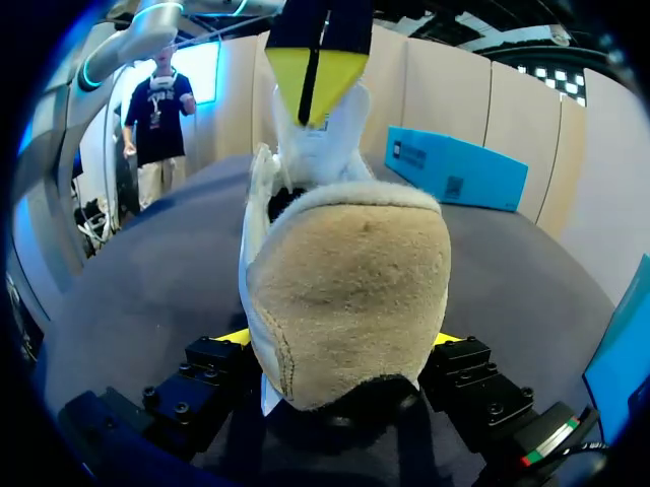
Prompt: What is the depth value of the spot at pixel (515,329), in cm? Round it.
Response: The camera is 14 cm from the spot at pixel (515,329).

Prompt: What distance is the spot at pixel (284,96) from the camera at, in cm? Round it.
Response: 7 cm from the camera.

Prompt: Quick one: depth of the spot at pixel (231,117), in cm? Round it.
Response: That's 148 cm.

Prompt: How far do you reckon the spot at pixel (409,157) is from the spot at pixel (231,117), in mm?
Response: Best guess: 1797 mm.

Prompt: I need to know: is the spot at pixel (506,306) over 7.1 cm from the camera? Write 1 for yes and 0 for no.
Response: 1

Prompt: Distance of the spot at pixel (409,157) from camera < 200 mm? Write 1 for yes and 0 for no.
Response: 0

